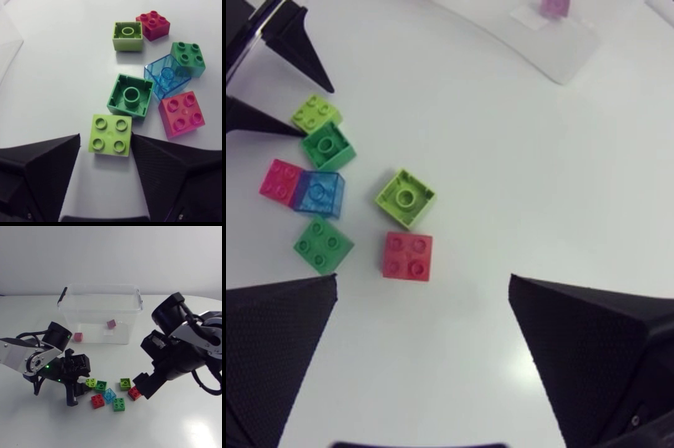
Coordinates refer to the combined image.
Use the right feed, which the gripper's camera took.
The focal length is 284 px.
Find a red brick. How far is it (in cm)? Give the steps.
Pixel: (409, 254)
Edges: (382, 254), (430, 258)
Size in the image = sqrt((430 - 382)^2 + (258 - 254)^2) = 48 px
True size: about 3.3 cm
Distance = focal length * true size / size in the image = 284 * 3.3 / 48 = 19.5 cm
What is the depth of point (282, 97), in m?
0.241
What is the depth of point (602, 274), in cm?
20.5
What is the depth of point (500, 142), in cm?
23.0
